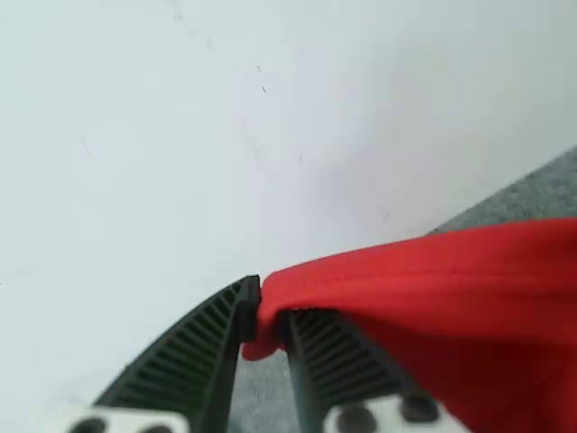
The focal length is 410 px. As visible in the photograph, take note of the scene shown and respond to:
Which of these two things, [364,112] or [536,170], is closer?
[364,112]

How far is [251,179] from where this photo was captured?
0.293 metres

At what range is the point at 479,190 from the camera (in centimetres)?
33.1

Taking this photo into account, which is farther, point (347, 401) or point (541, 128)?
point (541, 128)

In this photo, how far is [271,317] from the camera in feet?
0.388

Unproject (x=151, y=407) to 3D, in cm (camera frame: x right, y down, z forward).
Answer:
(-2.6, 3.7, 7.9)

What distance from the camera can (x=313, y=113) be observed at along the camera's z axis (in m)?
0.277

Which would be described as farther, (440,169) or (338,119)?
(440,169)

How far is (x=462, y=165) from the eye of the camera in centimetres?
31.8

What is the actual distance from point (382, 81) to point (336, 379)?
231mm

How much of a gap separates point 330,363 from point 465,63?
25.8 centimetres

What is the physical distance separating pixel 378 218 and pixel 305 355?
24.5cm

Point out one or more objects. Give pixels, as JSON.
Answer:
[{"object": "pale wall", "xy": [271, 135]}]

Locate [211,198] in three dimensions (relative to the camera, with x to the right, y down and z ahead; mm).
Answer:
(-55, -14, 295)

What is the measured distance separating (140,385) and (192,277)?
0.797 feet

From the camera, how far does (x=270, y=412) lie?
318 mm

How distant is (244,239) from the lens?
318 mm

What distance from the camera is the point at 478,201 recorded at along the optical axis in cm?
33.6
